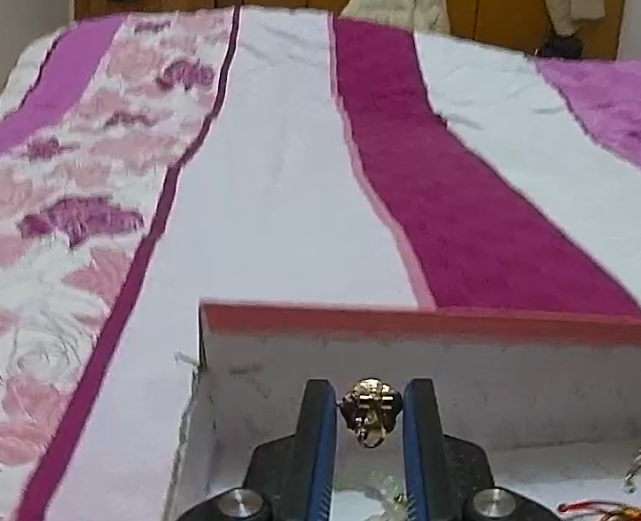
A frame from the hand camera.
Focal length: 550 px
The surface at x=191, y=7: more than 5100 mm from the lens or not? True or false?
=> False.
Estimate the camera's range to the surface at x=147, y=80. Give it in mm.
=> 900 mm, roughly.
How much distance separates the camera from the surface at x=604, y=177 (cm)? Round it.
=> Somewhere near 67 cm.
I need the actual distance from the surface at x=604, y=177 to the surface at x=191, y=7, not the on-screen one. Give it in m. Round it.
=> Roughly 2.63 m in a straight line.
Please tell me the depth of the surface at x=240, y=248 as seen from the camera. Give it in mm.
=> That's 428 mm.
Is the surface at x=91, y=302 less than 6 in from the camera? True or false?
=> False.
